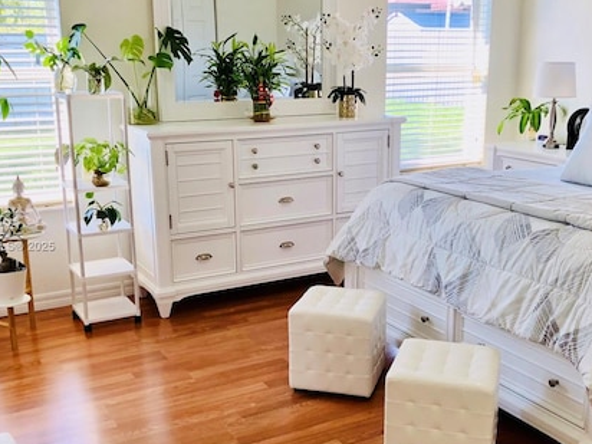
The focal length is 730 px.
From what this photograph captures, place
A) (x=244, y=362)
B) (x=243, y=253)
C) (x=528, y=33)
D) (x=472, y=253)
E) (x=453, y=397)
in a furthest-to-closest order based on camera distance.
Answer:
(x=528, y=33)
(x=243, y=253)
(x=244, y=362)
(x=472, y=253)
(x=453, y=397)

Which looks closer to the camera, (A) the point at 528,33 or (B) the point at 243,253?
(B) the point at 243,253

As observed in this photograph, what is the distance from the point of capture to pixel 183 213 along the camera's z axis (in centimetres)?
399

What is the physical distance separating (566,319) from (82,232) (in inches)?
101

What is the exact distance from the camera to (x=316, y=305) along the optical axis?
121 inches

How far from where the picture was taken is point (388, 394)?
2459 millimetres

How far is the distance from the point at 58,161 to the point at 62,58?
53 cm

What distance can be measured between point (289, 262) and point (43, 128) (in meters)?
1.56

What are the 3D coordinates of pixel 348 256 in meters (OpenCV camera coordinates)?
(0.26, 0.17, 3.55)

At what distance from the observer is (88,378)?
334 centimetres

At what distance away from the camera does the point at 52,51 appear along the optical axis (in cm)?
388

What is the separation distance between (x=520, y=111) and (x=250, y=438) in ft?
10.9

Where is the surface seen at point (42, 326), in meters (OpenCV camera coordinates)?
(-1.37, 0.57, 3.98)

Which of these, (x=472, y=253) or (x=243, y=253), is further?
(x=243, y=253)

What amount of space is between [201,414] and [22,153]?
1917 mm

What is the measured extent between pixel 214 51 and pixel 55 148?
1.07 metres

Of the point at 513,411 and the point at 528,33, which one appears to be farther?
the point at 528,33

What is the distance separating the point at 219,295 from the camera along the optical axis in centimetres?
442

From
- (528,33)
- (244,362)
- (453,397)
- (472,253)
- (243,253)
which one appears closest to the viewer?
(453,397)

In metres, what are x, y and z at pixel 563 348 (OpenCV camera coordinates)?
(0.90, 0.42, 2.39)

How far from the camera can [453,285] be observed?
2913 mm

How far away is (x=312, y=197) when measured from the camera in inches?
172

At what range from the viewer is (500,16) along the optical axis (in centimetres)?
532
